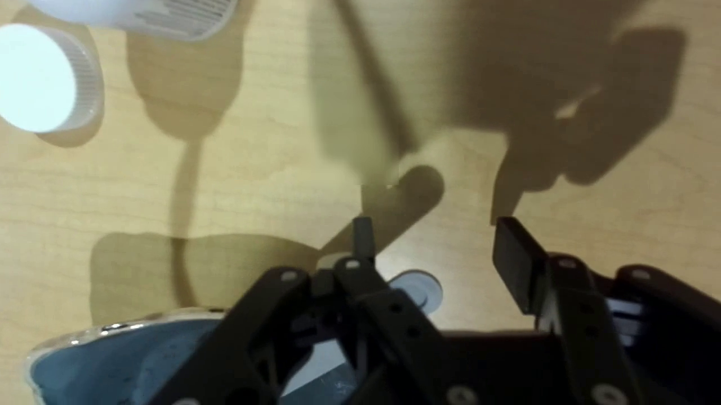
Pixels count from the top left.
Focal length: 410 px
**depth from camera for the surface at (280, 169)**
189 millimetres

**Identify the one closer to the camera: the surface at (80, 326) or the surface at (321, 173).**
The surface at (321, 173)

**Which of the surface at (661, 293) and the surface at (21, 262) is at the greater distance from the camera?**
The surface at (21, 262)

**Tell me if the surface at (210, 311) is beyond 400 millimetres from the camera. (Y/N)**
N

**How far does the camera sit from the surface at (415, 340)?**
86 millimetres

**Determine the distance from the surface at (21, 262) to the surface at (415, 340).**
232 millimetres

**How far apart, point to point, are the surface at (321, 173) and the surface at (661, 293)?**
130 millimetres

